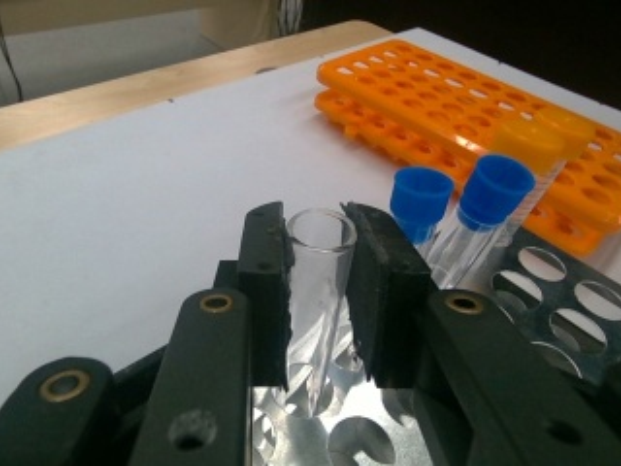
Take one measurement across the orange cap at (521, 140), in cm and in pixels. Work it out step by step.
True size ≈ 2.0 cm
Edges: (499, 128), (557, 159)
Apparent size = sqrt((557 - 499)^2 + (159 - 128)^2) = 66 px
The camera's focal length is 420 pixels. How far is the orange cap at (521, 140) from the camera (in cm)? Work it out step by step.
Distance = focal length * true size / apparent size = 420 * 2.0 / 66 = 12.7 cm
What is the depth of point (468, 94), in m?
0.341
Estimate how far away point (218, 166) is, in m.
0.323
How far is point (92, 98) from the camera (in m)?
0.415
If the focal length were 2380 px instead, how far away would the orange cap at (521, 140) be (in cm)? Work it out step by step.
Distance = focal length * true size / apparent size = 2380 * 2.0 / 66 = 72.1 cm
